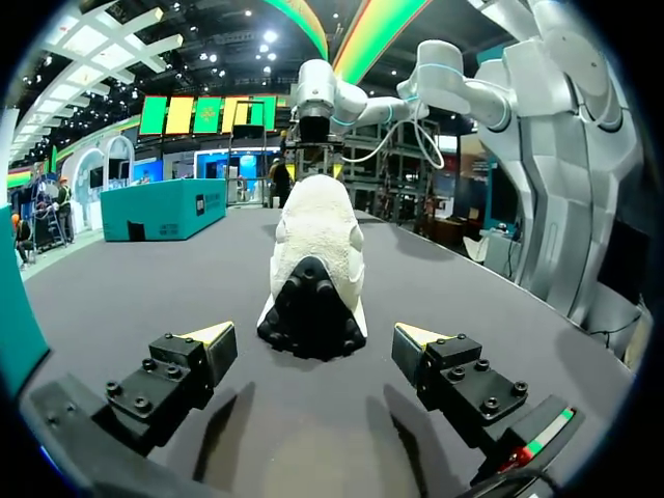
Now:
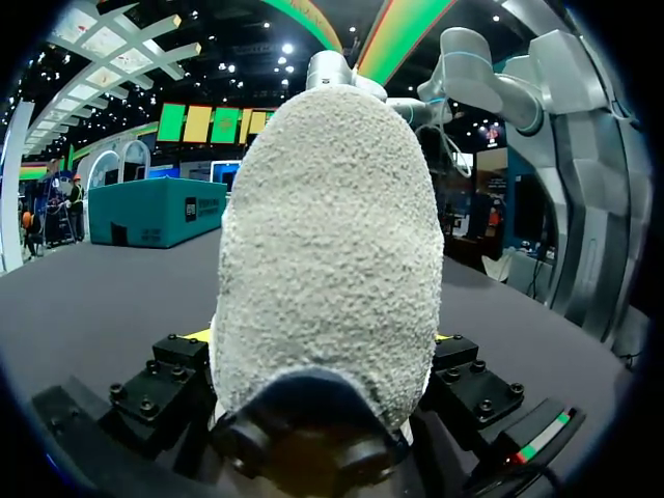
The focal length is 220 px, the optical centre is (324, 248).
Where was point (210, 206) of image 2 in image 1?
[213, 201]
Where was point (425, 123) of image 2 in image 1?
[403, 119]
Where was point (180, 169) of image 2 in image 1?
[163, 161]
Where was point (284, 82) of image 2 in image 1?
[266, 69]
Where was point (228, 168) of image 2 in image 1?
[211, 158]
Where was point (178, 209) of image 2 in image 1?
[191, 205]
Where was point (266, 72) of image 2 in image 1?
[247, 59]
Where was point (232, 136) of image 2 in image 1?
[215, 125]
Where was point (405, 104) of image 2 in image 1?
[384, 104]
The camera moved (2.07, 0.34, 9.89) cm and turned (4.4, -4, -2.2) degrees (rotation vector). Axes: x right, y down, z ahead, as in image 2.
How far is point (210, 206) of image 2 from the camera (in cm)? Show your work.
Match in image 1: (213, 201)
Lens distortion: too large to triangulate
Estimated depth ≈ 54.6 cm
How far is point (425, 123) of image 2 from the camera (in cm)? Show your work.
Match in image 1: (403, 119)
Lens distortion: too large to triangulate
Estimated depth ≈ 62.1 cm
